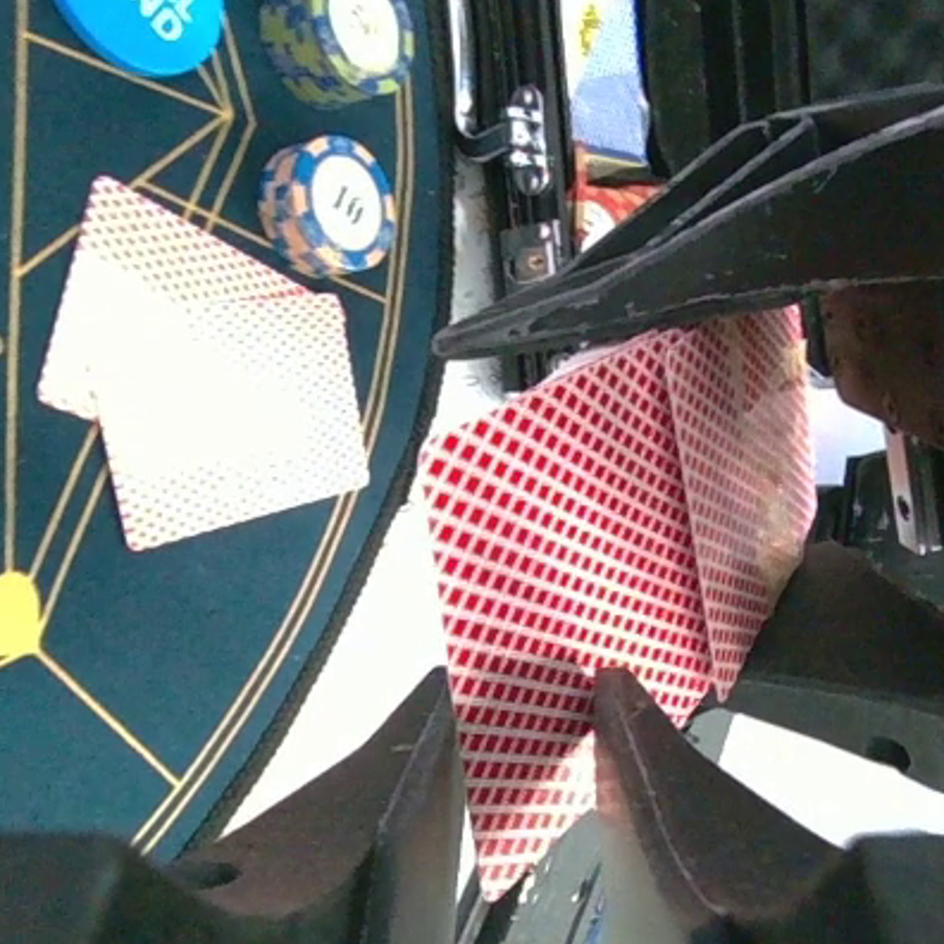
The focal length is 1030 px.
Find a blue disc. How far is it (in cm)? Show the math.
Location: (153, 15)
Endpoints: (67, 19), (220, 19)
Span in the image = 220 − 67 = 153 px
Real span ≈ 4.2 cm
Distance from the camera = focal length × real span ÷ span in the image = 1030 × 4.2 ÷ 153 = 28.3 cm
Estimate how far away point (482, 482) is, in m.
0.13
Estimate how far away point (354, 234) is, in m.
0.31
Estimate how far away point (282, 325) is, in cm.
31.3
